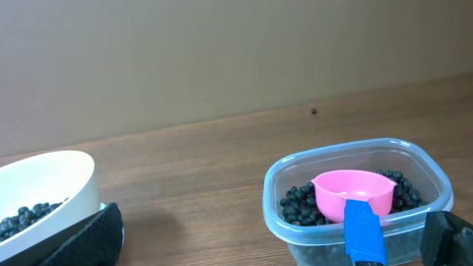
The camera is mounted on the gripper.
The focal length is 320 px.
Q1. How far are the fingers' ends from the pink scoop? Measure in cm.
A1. Approx. 23.3 centimetres

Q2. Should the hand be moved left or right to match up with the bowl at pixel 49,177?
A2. Left

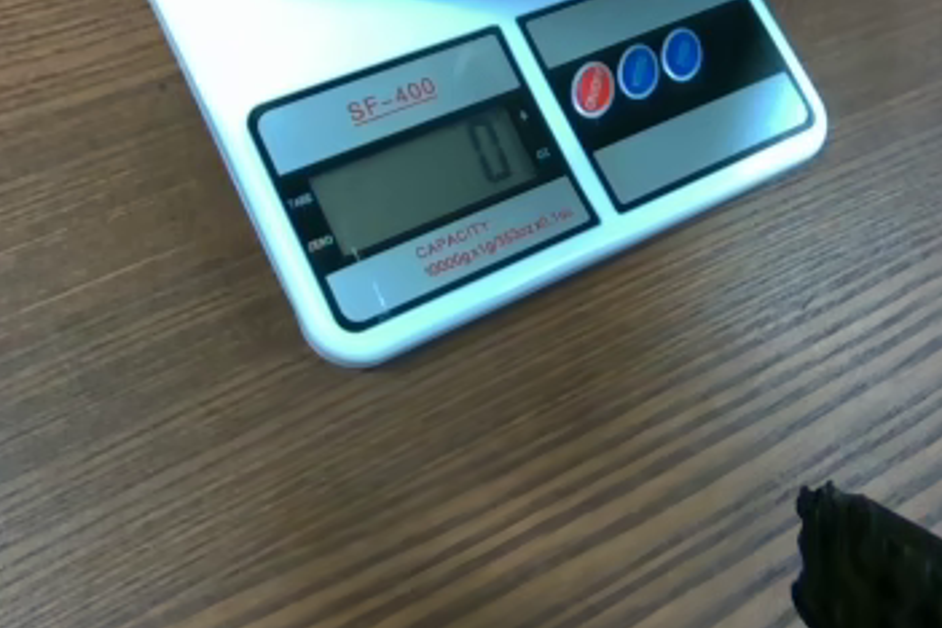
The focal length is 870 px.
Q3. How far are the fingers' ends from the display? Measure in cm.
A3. Approx. 11.5 centimetres

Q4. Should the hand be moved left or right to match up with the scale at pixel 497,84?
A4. Right

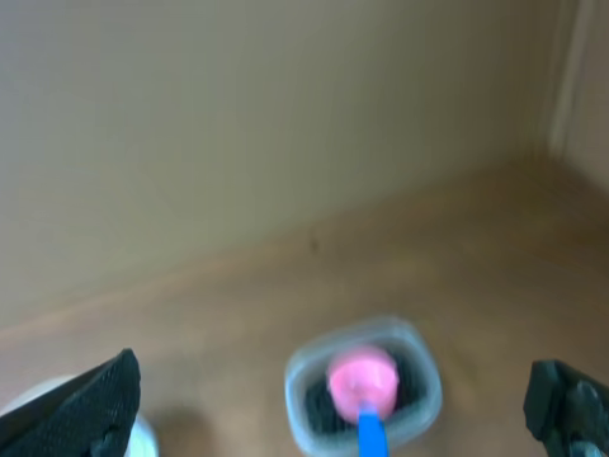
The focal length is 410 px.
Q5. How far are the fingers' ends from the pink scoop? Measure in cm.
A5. Approx. 38.9 centimetres

